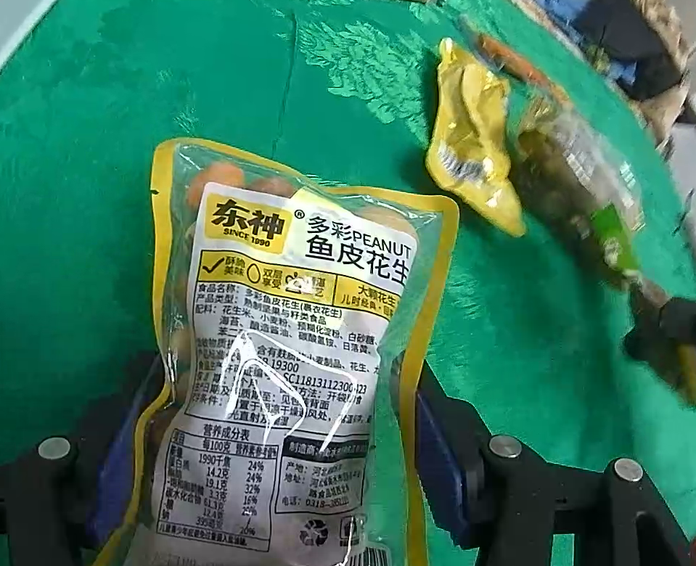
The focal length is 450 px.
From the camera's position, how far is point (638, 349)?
0.736 ft

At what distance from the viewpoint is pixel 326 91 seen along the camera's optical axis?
0.731 ft

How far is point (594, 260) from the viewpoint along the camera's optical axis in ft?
0.89

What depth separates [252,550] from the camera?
8.9 cm

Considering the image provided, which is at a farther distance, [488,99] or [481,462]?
[488,99]

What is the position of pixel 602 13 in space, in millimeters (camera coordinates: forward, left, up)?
(1101, -886, 838)

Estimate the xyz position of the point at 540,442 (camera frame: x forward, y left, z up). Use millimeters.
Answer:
(198, -97, -79)

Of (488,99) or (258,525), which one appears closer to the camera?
(258,525)

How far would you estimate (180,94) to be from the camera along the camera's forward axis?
0.566ft

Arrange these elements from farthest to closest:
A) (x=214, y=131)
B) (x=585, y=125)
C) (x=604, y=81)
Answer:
(x=604, y=81)
(x=585, y=125)
(x=214, y=131)

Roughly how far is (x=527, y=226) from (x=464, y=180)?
72 mm

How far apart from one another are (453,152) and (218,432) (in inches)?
7.49

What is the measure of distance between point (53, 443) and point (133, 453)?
0.02 meters

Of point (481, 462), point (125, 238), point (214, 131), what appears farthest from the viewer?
point (214, 131)

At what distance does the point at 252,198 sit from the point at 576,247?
25.5 cm

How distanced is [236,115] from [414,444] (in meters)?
0.15

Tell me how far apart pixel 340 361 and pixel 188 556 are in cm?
6.1

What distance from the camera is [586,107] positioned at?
0.49 m

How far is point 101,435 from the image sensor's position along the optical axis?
0.08 m

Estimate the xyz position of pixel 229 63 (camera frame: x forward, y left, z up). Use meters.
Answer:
(0.196, 0.056, 0.108)

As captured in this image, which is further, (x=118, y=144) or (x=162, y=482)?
(x=118, y=144)

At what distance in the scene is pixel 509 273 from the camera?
0.773ft

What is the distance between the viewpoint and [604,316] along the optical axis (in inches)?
11.02
